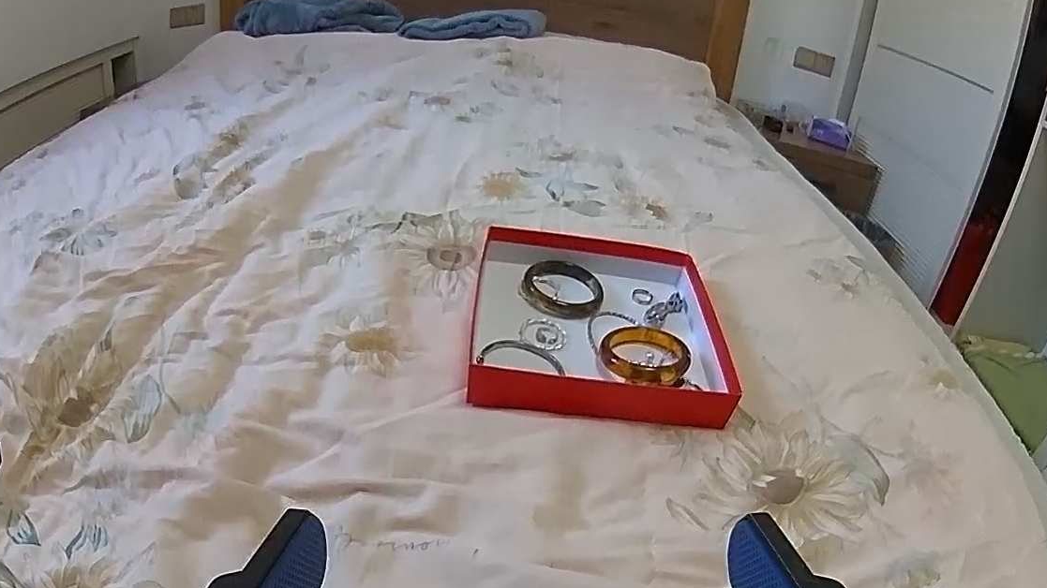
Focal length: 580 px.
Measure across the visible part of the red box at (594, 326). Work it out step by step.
Physical span ≈ 22.0 cm
Edge pixels: (473, 314), (724, 340)
Span in the image = √((724 − 473)² + (340 − 314)²) = 252 px
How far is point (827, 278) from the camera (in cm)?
61.3
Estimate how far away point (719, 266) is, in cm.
60.8
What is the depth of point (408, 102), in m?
1.045
